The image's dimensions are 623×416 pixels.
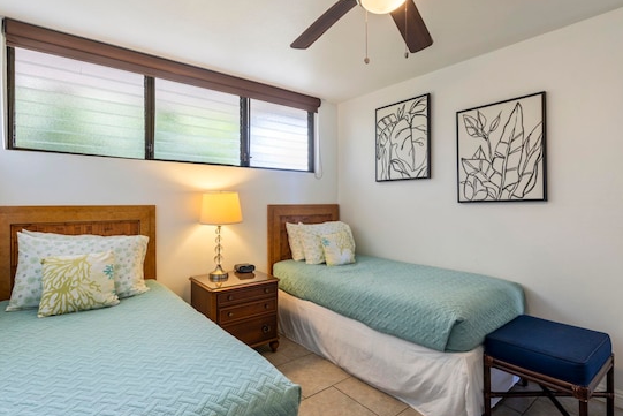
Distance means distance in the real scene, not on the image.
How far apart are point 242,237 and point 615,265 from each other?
2.70 meters

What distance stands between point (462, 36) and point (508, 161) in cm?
96

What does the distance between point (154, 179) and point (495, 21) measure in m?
2.64

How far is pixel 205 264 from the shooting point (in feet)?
9.18

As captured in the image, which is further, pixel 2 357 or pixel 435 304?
pixel 435 304

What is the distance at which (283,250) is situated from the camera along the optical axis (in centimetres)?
324

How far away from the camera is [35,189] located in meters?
2.08

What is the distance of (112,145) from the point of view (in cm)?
243

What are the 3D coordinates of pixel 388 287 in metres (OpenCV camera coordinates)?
(0.53, 0.55, 2.21)

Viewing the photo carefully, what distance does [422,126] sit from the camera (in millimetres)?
2956

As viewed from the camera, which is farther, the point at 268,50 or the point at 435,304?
the point at 268,50

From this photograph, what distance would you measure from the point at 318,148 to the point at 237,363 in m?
2.79

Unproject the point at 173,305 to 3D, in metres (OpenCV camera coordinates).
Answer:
(-0.79, 0.56, 1.81)

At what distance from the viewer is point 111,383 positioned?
1.04m

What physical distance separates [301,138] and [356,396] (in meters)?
2.55

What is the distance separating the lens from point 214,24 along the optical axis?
2087 millimetres

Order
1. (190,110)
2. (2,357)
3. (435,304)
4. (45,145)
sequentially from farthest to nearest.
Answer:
(190,110)
(45,145)
(435,304)
(2,357)

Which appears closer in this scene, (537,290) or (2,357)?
(2,357)

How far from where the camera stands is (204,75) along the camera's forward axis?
2.75 m

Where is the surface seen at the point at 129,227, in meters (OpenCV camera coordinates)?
(-1.39, 0.15, 2.40)

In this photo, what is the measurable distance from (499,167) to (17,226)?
133 inches

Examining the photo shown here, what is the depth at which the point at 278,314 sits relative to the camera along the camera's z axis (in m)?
2.81

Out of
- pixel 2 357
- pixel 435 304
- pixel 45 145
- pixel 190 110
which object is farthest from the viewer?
pixel 190 110
